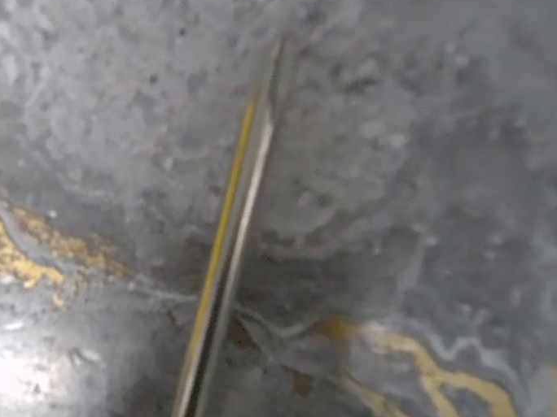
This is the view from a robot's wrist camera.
[request] How long would a straight line from the surface at [397, 155] to the screwdriver at [217, 290] be in centimetres? Round it. Use a full sentence.
[reply] Taking depth into account, the surface at [397, 155] and the screwdriver at [217, 290] are 3 cm apart.
[request] Next, the distance between the surface at [97, 361] and the surface at [209, 158]. In centimetres, please. Round it. Use a full sentence.
[reply] From the surface at [97, 361] to the surface at [209, 158] it is 4 cm.
[request] please estimate depth for the screwdriver at [217, 290]
In centimetres, please. Round it. Use a full sentence.
[reply] The distance between the camera and the screwdriver at [217, 290] comes out to 8 cm.
[request] Checking: how far is the surface at [206, 89] from my camera right now in centimetres? Round it. Use a full sentence.
[reply] The scene depth at the surface at [206, 89] is 8 cm.
[request] Estimate the camera's range to the surface at [209, 158]. In centimetres, please. Round it. Use a full sentence.
[reply] From the lens, the surface at [209, 158] is about 8 cm away.
